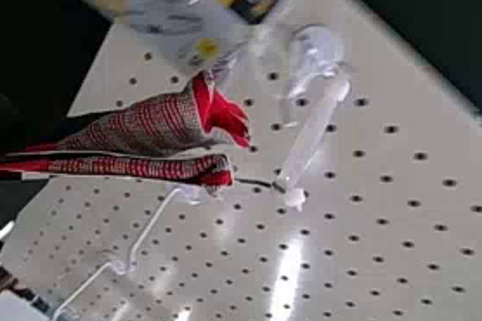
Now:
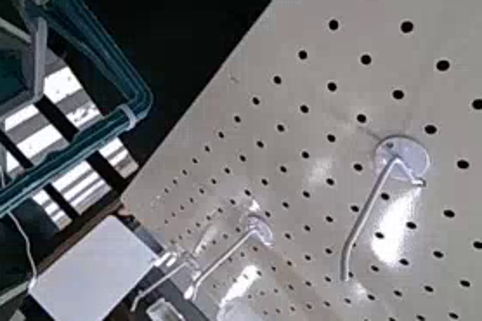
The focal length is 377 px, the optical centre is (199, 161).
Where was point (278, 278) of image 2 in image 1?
[137, 303]
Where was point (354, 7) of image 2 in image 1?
[128, 92]
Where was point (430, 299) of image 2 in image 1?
[233, 290]
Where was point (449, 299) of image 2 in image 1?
[242, 286]
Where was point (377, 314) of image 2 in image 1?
[208, 314]
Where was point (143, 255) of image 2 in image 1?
out of view
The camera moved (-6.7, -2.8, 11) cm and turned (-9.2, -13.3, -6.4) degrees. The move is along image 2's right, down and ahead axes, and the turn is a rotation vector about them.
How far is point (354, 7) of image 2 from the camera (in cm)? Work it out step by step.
Match in image 1: (128, 92)
Lens distortion: small
With the camera's turn undone = (128, 92) rotated by (9.2, 13.3, 6.4) degrees = (227, 25)
Shift in x = 227 − 354 = -127 px
Pixels from centre = 227 − 199 = 28 px
Depth = (focal length × move right − pixels from centre × move ahead) / shift = (377 × (-6.7) − 28 × 11) / (-127) = (-2525.9 − 308) / (-127) = -2833.9 / (-127) = 22.3 cm
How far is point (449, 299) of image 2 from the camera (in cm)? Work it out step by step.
Match in image 1: (242, 286)
Lens distortion: small
With the camera's turn undone = (242, 286) rotated by (9.2, 13.3, 6.4) degrees = (320, 235)
Shift in x = 320 − 449 = -129 px
Pixels from centre = 320 − 199 = 121 px
Depth = (focal length × move right − pixels from centre × move ahead) / shift = (377 × (-6.7) − 121 × 11) / (-129) = (-2525.9 − 1331) / (-129) = -3856.9 / (-129) = 29.9 cm
